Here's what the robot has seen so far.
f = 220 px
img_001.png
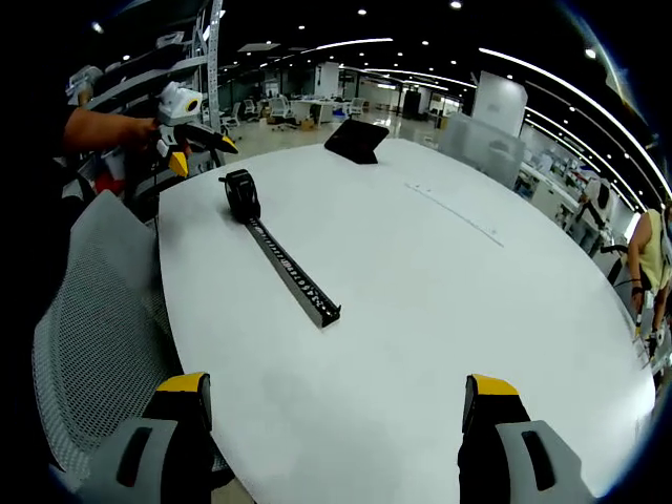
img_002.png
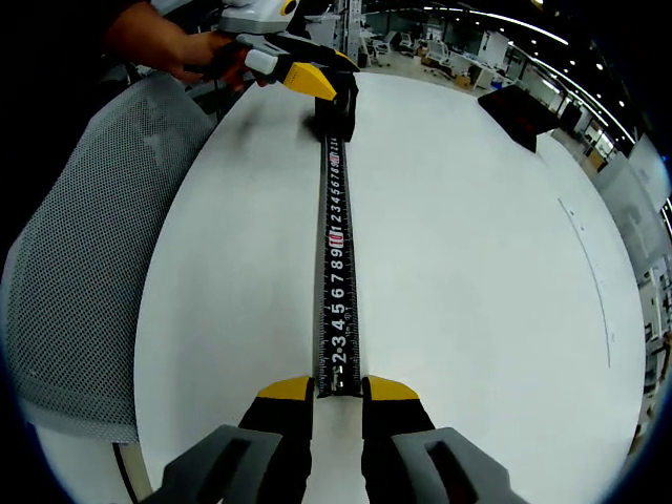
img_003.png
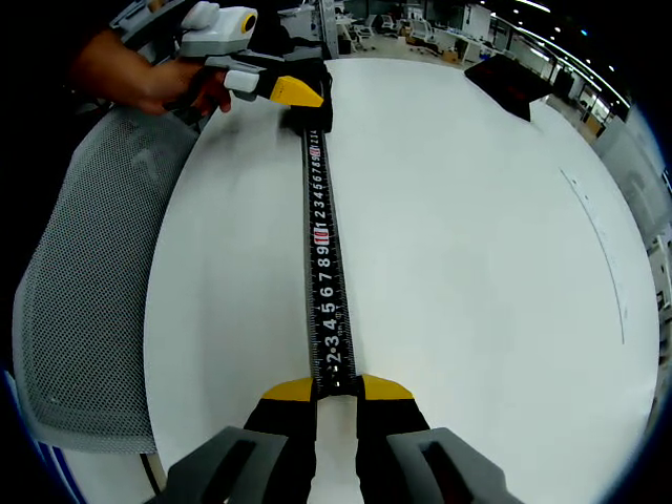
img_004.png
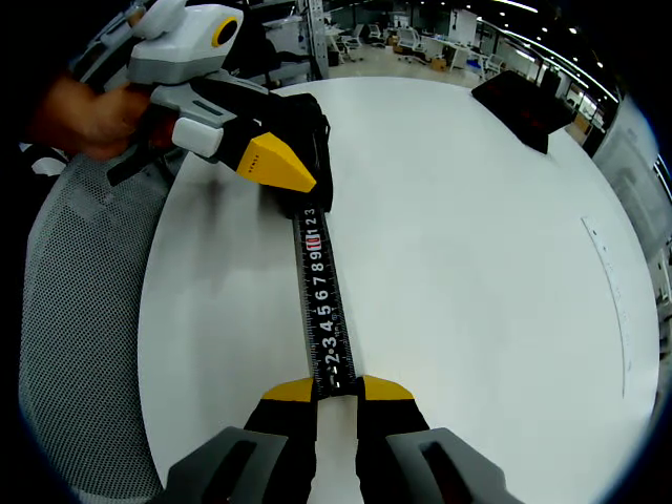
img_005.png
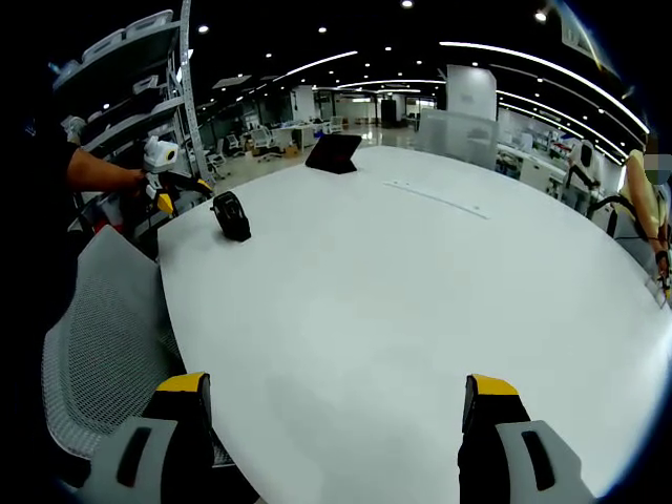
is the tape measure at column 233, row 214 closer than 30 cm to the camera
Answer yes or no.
no
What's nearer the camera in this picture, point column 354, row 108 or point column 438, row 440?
Point column 438, row 440 is in front.
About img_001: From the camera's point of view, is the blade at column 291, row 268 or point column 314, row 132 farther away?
Point column 314, row 132, by depth.
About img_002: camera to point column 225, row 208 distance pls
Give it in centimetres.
Roughly 18.2 cm.
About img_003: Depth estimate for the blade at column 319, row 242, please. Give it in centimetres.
Around 14.5 cm.
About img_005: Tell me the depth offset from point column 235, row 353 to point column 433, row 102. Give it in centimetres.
by 405.6 cm
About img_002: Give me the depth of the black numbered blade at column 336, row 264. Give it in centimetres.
Roughly 14.9 cm.
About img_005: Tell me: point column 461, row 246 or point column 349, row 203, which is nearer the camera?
The closer one is point column 461, row 246.
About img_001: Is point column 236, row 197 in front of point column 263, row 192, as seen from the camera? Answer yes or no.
yes
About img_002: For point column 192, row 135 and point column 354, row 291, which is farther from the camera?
I'd go with point column 192, row 135.
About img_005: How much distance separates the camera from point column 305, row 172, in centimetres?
68.1 cm.
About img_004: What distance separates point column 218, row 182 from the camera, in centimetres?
Point column 218, row 182 sits about 21.8 cm away.
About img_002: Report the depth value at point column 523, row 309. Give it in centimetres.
Somewhere near 14.3 cm.
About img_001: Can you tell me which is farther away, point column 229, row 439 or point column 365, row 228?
That's point column 365, row 228.
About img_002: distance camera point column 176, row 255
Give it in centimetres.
That's 15.9 cm.
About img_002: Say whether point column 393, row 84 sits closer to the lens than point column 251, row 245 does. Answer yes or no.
no
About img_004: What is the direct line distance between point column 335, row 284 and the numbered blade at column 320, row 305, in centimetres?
~1.5 cm
